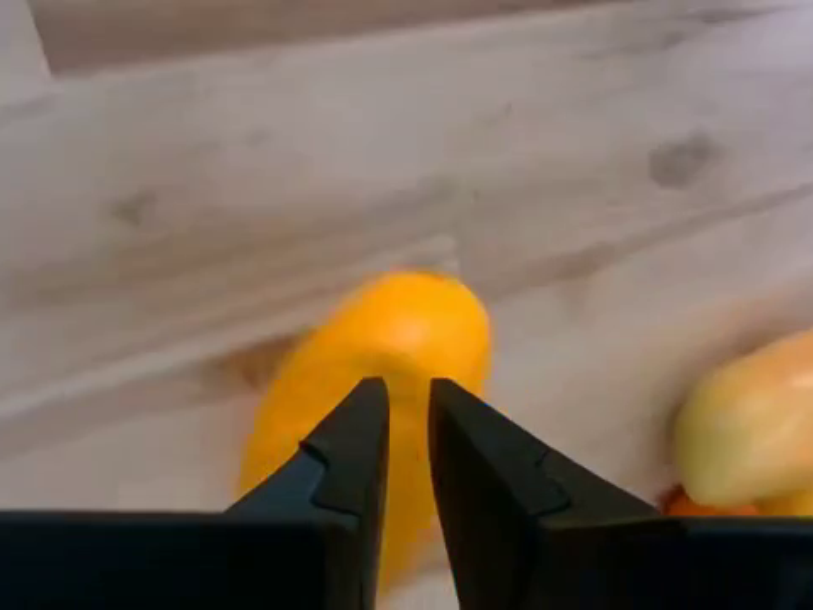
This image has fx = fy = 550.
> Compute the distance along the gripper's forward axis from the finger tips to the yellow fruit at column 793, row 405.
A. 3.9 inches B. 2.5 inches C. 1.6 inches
A
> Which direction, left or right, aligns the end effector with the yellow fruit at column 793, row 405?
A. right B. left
A
